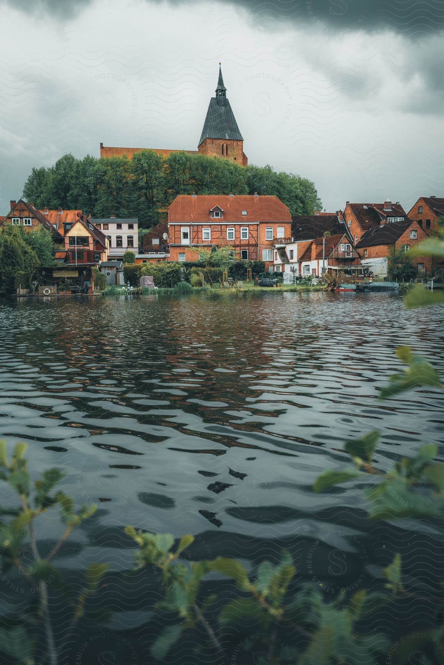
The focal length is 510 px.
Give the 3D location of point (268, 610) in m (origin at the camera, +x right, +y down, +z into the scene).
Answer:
(0.16, 0.99, 1.82)

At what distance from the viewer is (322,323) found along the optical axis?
17766 mm

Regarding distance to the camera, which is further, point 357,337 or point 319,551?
point 357,337

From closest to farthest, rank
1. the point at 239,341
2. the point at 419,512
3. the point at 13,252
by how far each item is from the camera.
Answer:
the point at 419,512
the point at 239,341
the point at 13,252

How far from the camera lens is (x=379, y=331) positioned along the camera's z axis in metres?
15.2

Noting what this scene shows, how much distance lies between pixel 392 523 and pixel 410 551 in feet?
1.24

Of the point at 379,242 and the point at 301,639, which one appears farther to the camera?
the point at 379,242

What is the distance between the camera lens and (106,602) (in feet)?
8.61

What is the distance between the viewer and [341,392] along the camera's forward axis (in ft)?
24.0

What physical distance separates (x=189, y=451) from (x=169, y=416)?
1.29 metres

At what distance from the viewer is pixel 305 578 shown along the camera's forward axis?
9.29 ft

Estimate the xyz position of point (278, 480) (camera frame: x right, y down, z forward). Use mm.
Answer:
(462, 1209, 4160)

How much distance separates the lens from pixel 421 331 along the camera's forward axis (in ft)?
49.1

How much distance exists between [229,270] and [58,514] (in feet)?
200

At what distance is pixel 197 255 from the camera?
66500 millimetres

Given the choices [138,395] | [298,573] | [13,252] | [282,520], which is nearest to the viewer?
[298,573]

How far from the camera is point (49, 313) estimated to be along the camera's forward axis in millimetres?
24188

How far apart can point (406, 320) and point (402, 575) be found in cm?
1715

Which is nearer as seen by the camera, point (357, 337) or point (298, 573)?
point (298, 573)

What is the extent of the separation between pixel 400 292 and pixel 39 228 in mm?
39045

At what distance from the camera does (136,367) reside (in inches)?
373

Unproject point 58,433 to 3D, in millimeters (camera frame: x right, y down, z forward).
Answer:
(-1768, 1097, 5520)

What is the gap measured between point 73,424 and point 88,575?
426 centimetres
